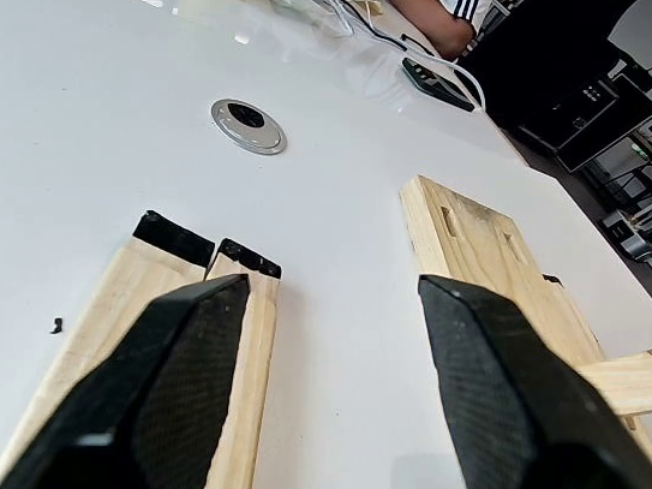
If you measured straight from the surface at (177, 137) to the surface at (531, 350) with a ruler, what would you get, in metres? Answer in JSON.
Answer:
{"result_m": 0.238}
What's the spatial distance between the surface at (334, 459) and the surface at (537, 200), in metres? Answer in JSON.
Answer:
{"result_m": 0.541}
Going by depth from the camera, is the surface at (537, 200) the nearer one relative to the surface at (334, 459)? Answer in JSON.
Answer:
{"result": false}
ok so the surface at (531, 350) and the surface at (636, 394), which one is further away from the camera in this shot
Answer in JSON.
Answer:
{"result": "surface at (636, 394)"}
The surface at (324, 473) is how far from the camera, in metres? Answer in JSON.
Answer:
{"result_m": 0.151}
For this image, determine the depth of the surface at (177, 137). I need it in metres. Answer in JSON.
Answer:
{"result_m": 0.239}
